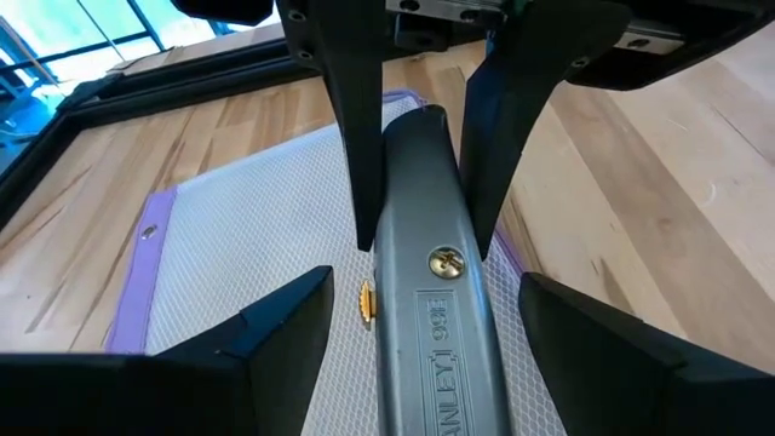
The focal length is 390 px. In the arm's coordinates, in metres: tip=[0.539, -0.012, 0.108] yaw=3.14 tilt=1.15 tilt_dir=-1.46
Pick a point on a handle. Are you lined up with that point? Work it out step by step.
Handle: pixel (424, 303)
Going straight down, the gripper lands at: (426, 290)
Error right in the image ≈ -0.001 m
Error up in the image ≈ -0.006 m
Image right, in the arm's axes = (cos(yaw), sin(yaw)) = (cos(3.14), sin(3.14)) = (-1.000, 0.002)
Image up, in the arm's axes = (-sin(yaw), cos(yaw)) = (-0.002, -1.000)
Move = error right × image right + error up × image up = -0.001 × (-1.000, 0.002) + (-0.006) × (-0.002, -1.000) = (0.001, 0.006) m
New position = tip + move = (0.539, -0.012) + (0.001, 0.006) = (0.540, -0.006) m
Length of the move = √(0.001² + 0.006²) = 0.006 m
Lined up (within 0.02 m)? 0.006 < 0.02, so yes
